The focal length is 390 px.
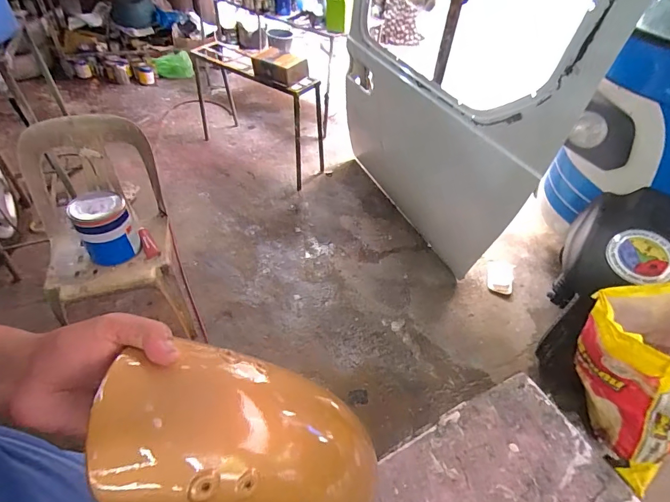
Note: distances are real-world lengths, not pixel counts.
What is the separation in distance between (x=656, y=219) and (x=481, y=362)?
2.697 feet

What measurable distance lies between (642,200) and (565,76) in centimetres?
55.7

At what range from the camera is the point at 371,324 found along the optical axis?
1.668 m

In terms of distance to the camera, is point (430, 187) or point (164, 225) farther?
point (430, 187)

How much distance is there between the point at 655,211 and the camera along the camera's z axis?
3.967 feet

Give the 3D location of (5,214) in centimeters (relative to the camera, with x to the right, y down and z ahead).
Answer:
(-142.5, -16.7, 176.3)

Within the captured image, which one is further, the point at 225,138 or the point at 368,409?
the point at 225,138

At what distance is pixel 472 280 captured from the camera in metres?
1.835

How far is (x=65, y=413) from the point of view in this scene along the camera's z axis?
0.300m

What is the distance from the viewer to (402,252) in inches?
77.61

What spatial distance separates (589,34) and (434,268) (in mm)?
1166

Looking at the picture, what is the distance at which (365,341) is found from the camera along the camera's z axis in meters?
1.605

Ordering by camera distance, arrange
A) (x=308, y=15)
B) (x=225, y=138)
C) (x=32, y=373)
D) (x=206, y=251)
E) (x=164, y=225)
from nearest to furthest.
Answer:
(x=32, y=373)
(x=164, y=225)
(x=206, y=251)
(x=308, y=15)
(x=225, y=138)

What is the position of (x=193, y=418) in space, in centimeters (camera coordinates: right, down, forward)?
(-11.2, 13.2, 32.4)

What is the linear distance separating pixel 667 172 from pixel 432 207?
0.955m

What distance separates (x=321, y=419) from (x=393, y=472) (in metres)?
0.308

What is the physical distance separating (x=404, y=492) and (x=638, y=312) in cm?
96.3

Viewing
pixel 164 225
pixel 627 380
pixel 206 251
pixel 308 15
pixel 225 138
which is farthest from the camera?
pixel 225 138

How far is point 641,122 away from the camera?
1177 mm

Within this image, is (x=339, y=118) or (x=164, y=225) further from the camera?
(x=339, y=118)

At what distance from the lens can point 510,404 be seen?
74.2 cm

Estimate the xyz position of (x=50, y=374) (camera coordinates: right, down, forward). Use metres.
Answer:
(-0.204, 0.088, 0.299)

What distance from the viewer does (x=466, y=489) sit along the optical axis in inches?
25.49
